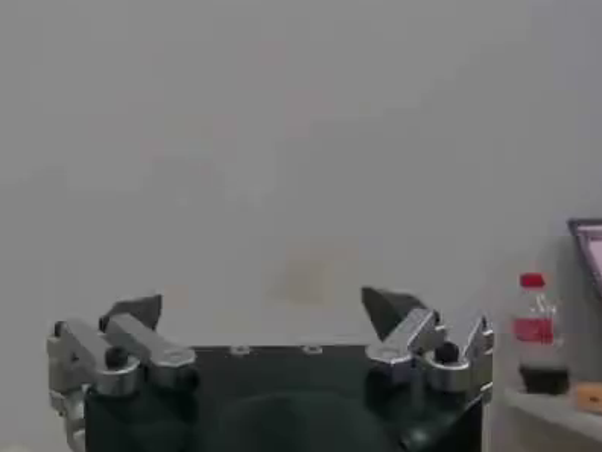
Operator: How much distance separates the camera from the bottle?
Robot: 70.9 cm
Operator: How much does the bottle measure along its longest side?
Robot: 17.1 cm
